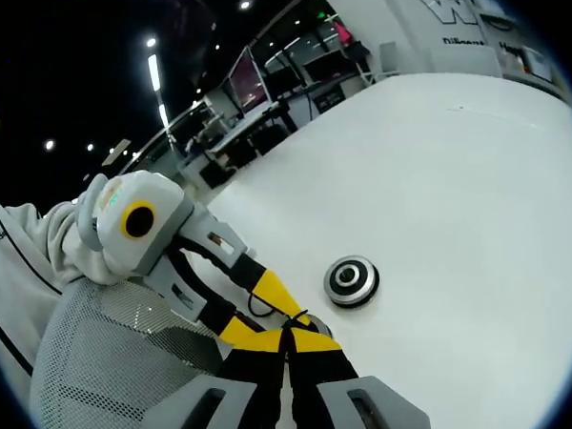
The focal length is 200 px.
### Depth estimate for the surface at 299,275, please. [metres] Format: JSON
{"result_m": 0.194}

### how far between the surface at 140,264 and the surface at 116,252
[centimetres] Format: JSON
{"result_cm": 2.4}

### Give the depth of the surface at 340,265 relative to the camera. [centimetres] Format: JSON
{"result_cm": 15.3}

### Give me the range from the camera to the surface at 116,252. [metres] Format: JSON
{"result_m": 0.100}

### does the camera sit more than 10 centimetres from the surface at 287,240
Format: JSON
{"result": true}

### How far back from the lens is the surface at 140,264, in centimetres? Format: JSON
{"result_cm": 12.0}

